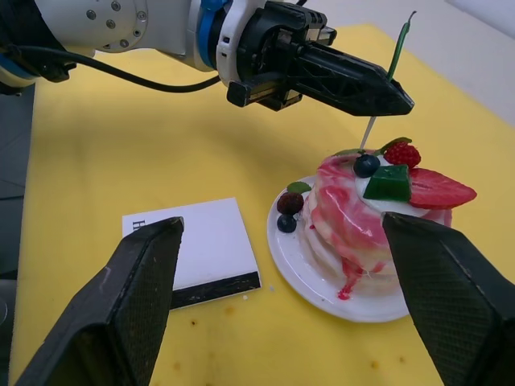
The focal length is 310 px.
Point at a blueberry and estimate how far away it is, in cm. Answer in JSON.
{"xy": [366, 166], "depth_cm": 17.3}
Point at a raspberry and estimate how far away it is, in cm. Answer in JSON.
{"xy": [402, 155], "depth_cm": 17.3}
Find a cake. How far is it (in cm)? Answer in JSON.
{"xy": [372, 212], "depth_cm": 16.7}
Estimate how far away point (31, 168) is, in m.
0.253
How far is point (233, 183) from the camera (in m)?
0.262
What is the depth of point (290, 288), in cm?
20.8
